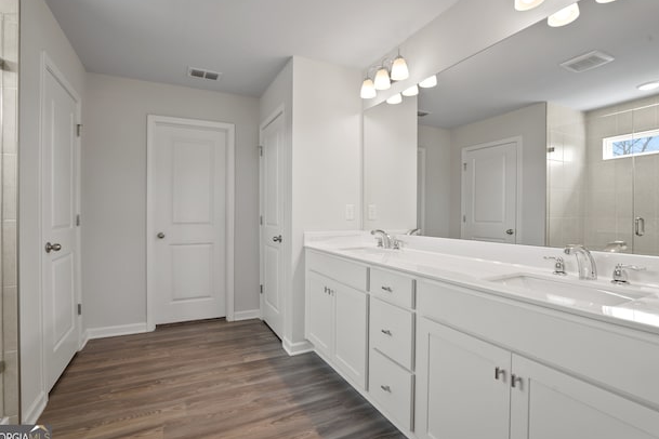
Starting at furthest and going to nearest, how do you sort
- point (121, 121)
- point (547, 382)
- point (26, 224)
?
1. point (121, 121)
2. point (26, 224)
3. point (547, 382)

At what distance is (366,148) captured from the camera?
281cm

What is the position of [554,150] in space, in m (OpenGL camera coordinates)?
(1.03, 0.32, -1.52)

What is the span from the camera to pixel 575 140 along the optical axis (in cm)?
143

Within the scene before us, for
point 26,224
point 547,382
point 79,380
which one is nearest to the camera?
point 547,382

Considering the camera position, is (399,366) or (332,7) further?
(332,7)

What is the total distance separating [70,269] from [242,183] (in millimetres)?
1642

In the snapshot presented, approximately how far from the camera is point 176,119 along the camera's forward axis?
3.25 m

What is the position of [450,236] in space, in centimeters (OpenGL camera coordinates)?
(76, -11, -209)

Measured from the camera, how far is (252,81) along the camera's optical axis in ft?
10.3

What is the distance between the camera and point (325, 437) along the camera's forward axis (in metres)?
1.68

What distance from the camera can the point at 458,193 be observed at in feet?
6.73

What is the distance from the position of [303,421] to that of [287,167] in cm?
179

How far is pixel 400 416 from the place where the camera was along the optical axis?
61.7 inches

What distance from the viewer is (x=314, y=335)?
8.26 ft

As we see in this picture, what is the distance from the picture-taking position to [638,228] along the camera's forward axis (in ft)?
4.11

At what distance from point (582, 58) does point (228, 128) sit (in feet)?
9.75

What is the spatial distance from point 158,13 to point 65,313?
2.16 meters

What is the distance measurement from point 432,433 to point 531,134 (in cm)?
144

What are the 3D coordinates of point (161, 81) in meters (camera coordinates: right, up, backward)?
(-1.61, 1.32, -3.16)

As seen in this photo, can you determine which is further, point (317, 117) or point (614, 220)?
point (317, 117)

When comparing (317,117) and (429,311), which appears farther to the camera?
(317,117)

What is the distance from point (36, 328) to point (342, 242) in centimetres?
200
